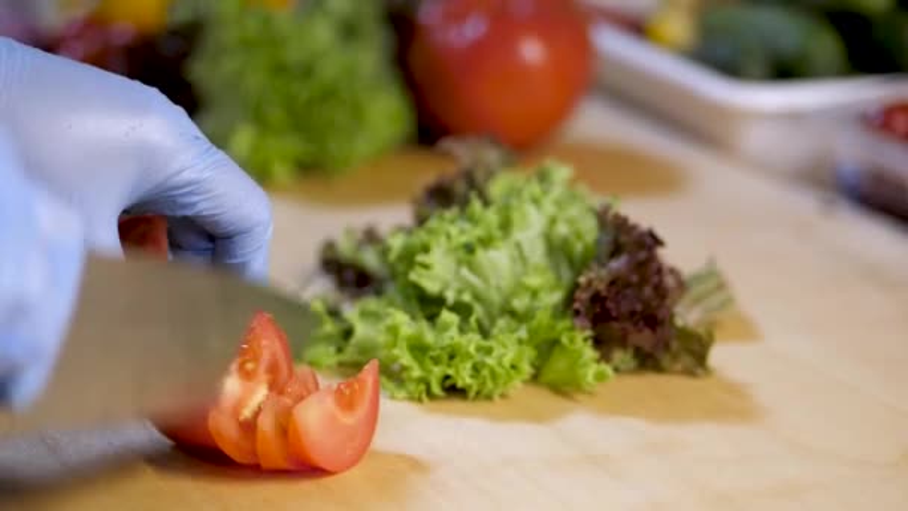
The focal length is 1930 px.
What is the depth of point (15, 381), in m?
0.57
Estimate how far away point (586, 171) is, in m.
1.02
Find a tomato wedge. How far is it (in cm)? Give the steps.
Location: (250, 389)
Opposite edges: (227, 454), (272, 319)
Size in pixels = √((272 - 227)² + (454 - 319)²) = 142 px
True size ≈ 4.8 cm
Distance = focal length × true size / size in pixels = 1930 × 4.8 / 142 = 65.2 cm
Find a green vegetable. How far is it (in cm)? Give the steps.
Location: (515, 295)
Opposite edges: (315, 304), (725, 289)
Size in pixels = √((725 - 315)² + (304 - 289)²) = 410 px
True size ≈ 15.7 cm
Distance = focal length × true size / size in pixels = 1930 × 15.7 / 410 = 73.9 cm
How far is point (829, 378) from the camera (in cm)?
76.5
